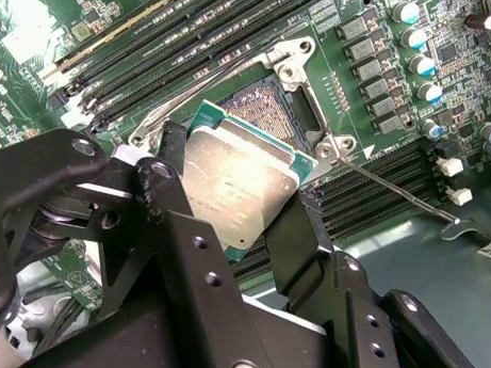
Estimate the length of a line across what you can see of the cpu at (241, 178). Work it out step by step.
Physical size ≈ 4.4 cm
Opposite edges: (189, 126), (277, 214)
Size in pixels = √((277 − 189)² + (214 − 126)²) = 124 px
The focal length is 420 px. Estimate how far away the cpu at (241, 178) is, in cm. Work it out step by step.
Depth = focal length × physical size ÷ size in pixels = 420 × 4.4 ÷ 124 = 14.9 cm
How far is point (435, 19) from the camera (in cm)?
19.1
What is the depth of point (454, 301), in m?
0.20
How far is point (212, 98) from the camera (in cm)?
20.7
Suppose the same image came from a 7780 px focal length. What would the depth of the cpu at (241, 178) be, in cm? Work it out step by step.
Depth = focal length × physical size ÷ size in pixels = 7780 × 4.4 ÷ 124 = 276.1 cm
